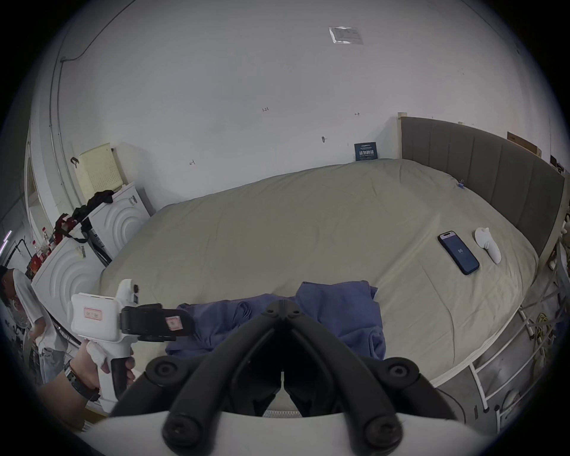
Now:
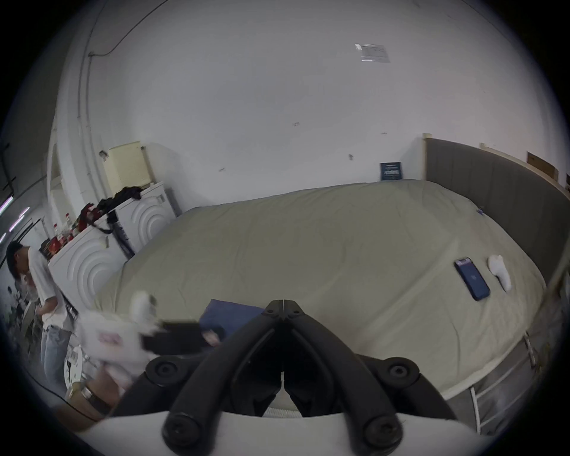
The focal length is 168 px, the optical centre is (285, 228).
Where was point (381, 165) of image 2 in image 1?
[355, 145]
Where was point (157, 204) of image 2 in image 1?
[129, 206]
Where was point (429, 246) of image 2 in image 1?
[409, 221]
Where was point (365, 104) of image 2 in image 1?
[336, 85]
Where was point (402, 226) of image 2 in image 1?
[379, 203]
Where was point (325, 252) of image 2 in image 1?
[298, 235]
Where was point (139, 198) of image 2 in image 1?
[111, 201]
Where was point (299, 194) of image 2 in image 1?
[271, 181]
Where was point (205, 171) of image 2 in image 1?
[175, 167]
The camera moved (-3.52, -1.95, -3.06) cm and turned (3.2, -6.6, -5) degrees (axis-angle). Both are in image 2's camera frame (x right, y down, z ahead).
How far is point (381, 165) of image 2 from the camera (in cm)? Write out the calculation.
Match in image 1: (355, 145)
Lens distortion: too large to triangulate
Depth by eye ≈ 104.5 cm
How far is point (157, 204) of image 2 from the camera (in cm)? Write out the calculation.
Match in image 1: (129, 206)
Lens distortion: too large to triangulate
Depth by eye ≈ 115.8 cm
